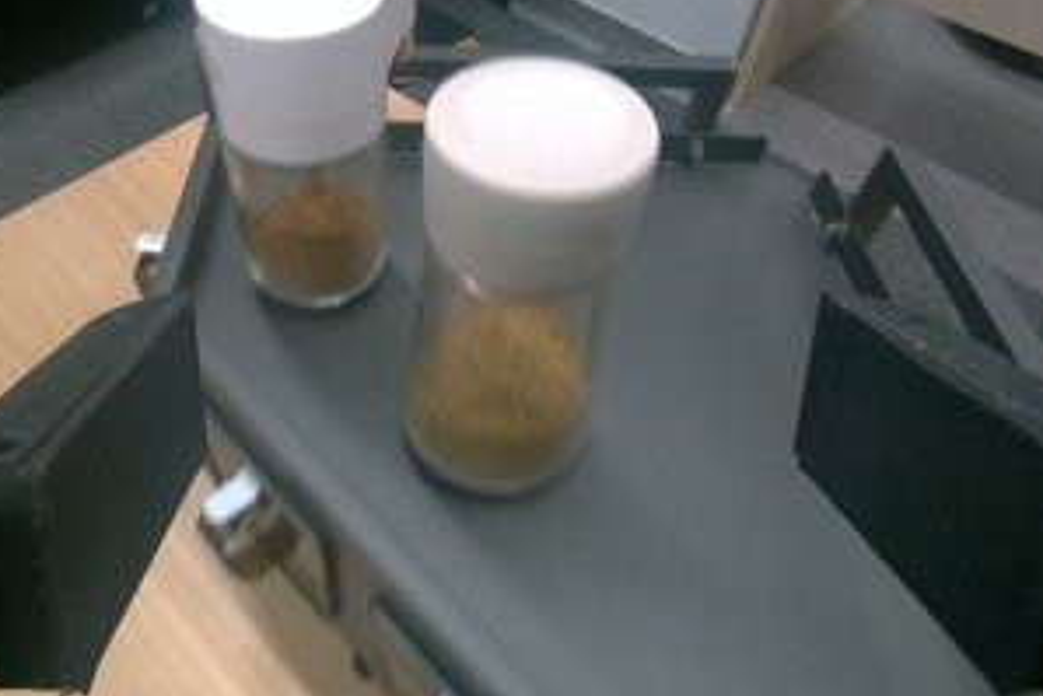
Input: Would the jar at 544,131 make it through a 1in-wide passage?
a: No
b: Yes
Output: a
Input: how long is the jar at 544,131
a: 4in
b: 9in
c: 3in
d: 6in
Output: d
Input: I need the actual distance from the white lid at 306,8 to the jar at 544,131, not the on-screen one.
Output: 4in
Input: Can you tell me whether the white lid at 306,8 or the jar at 544,131 is closer to the camera?
a: the jar
b: the white lid
Output: a
